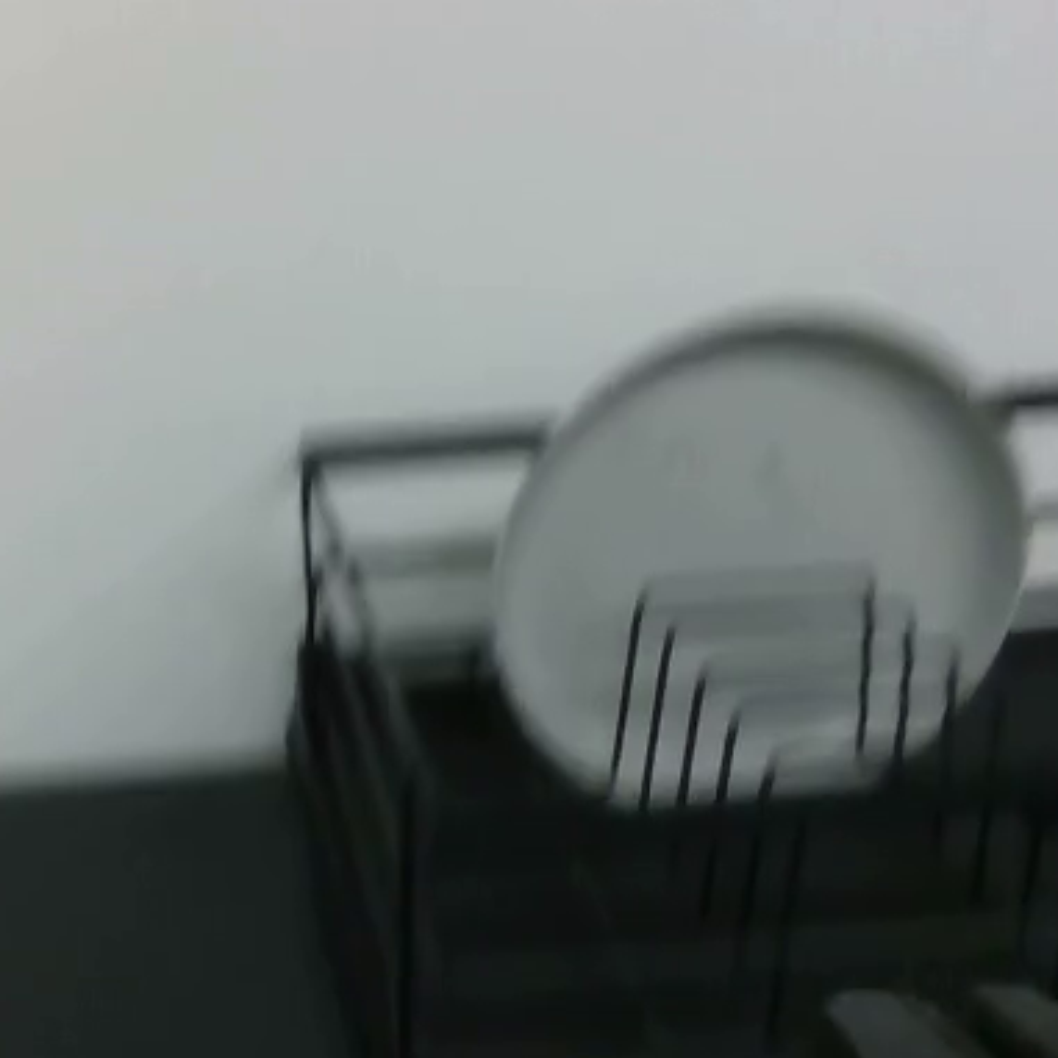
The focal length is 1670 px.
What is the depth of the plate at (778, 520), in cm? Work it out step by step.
Physical span ≈ 19.3 cm
Edges: (498, 572), (1025, 539)
Span in pixels = √((1025 - 498)² + (572 - 539)²) = 528 px
Depth = focal length · physical span / span in pixels = 1670 · 19.3 / 528 = 61.0 cm
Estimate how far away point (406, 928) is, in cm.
48.2
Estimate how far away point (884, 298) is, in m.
0.705
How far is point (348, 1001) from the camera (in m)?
0.587
